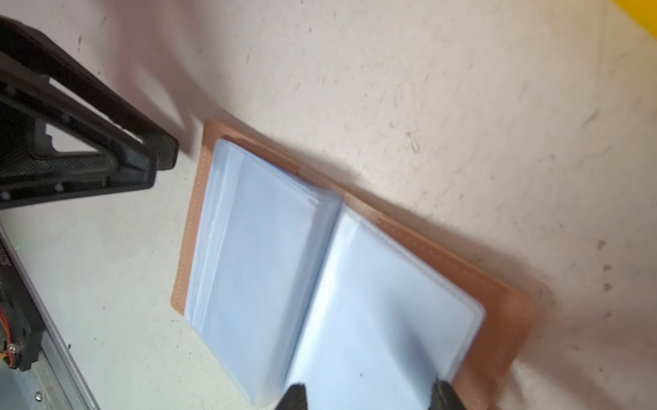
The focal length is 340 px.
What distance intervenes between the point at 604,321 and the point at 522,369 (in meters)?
0.028

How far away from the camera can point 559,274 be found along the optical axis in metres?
0.091

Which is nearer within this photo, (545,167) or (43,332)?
(545,167)

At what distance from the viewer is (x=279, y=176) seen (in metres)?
0.132

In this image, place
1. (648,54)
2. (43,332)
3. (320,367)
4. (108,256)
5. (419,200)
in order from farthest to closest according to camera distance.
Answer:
1. (43,332)
2. (108,256)
3. (320,367)
4. (419,200)
5. (648,54)

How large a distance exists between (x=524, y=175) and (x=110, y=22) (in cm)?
24.4

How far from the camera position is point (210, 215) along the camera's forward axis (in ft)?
0.549

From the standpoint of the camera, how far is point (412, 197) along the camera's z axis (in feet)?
0.377

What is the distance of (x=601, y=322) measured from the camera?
0.085 metres

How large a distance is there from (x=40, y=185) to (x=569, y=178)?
0.202 metres

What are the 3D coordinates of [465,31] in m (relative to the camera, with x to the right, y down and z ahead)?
(0.042, -0.050, 0.099)

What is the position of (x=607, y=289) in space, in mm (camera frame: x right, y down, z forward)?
(78, 22, 84)

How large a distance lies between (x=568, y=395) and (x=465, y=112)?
0.088 meters

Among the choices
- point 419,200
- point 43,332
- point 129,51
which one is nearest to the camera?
point 419,200

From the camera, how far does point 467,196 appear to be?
0.340 ft

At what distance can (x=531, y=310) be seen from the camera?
3.78 inches

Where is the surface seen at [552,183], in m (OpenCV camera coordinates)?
(0.065, -0.006, 0.089)

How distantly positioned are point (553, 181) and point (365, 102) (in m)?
0.067

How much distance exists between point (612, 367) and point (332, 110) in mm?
119

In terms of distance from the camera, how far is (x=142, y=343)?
0.801ft

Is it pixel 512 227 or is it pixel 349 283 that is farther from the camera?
pixel 349 283

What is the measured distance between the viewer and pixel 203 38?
0.170m

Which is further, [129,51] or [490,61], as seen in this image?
[129,51]
